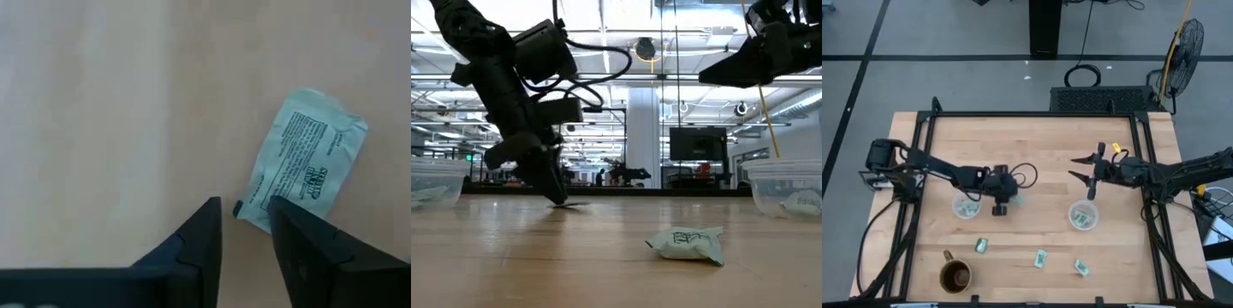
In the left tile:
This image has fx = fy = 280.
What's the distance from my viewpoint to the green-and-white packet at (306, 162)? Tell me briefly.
Somewhere near 11.0 centimeters.
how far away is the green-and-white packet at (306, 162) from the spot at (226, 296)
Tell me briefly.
Somewhere around 6.3 centimeters.
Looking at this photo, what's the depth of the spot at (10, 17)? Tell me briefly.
Around 16.4 centimeters.
